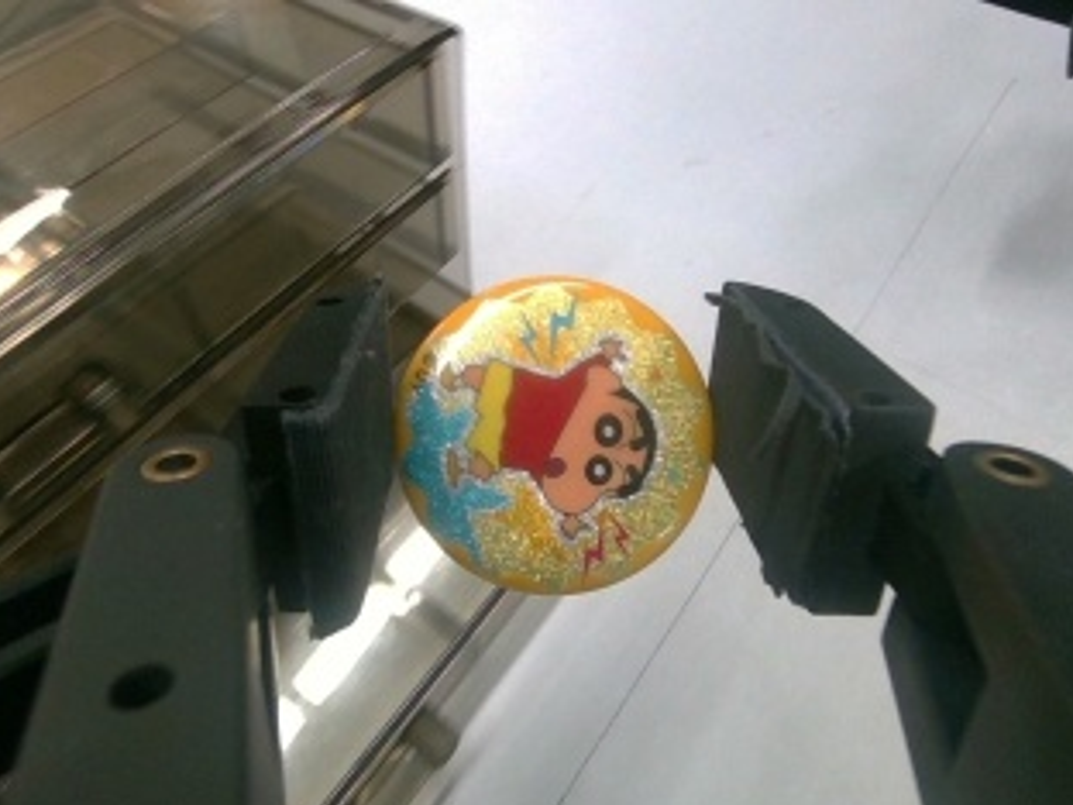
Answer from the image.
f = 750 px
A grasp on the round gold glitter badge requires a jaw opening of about 4.2 cm.
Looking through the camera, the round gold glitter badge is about 9.6 cm away.
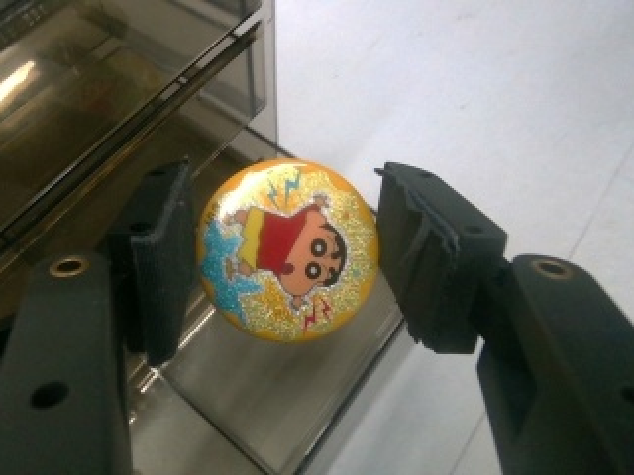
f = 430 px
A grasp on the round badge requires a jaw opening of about 4.2 cm.
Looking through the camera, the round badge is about 9.6 cm away.
